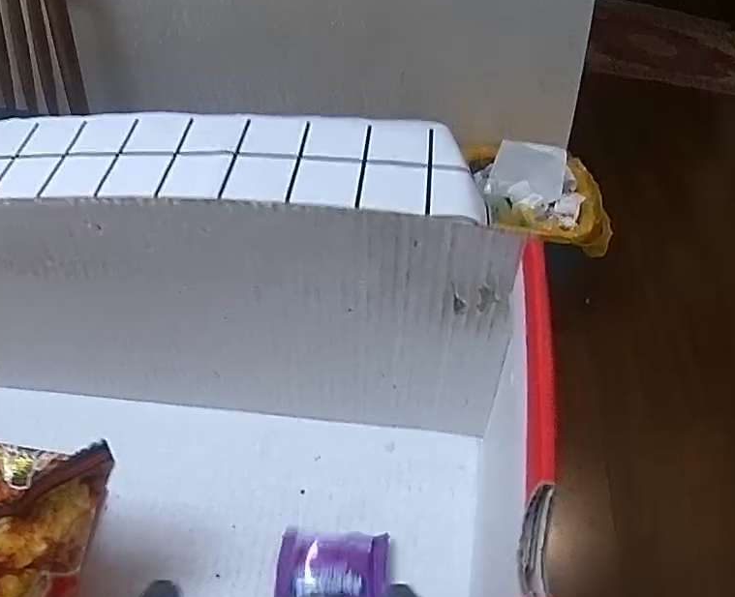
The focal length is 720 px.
Which is farther out, point (452, 126) or point (168, 355)?

Point (452, 126) lies farther out.

Give me the range from the camera to point (427, 593). (Unit: cm) Round it.

It's about 24 cm away.

How far from the camera would you say point (658, 520) is? (Unit: cm) Round it.

Maybe 107 cm.

